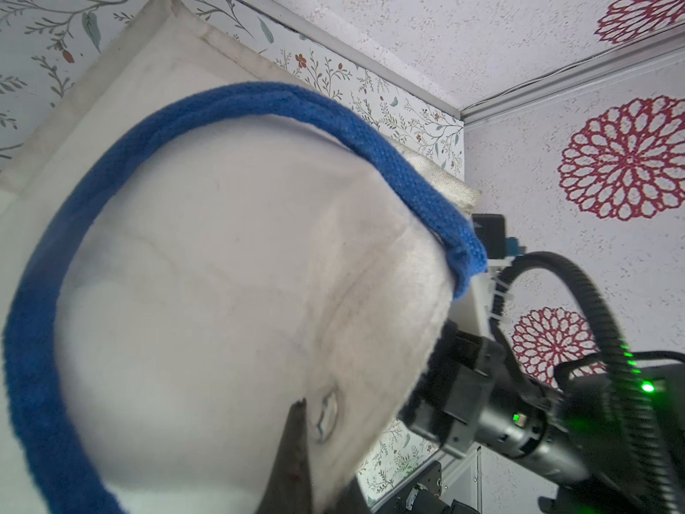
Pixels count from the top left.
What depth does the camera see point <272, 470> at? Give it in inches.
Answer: Maybe 2.5 inches.
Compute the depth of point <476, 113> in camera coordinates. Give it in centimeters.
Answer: Approximately 71.9 centimeters.
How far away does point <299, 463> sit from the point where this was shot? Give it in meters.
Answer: Estimated at 0.067 meters.
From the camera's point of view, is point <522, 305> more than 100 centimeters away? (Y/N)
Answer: N
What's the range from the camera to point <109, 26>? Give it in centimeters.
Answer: Depth: 24.9 centimeters.
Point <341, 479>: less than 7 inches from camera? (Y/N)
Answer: Y
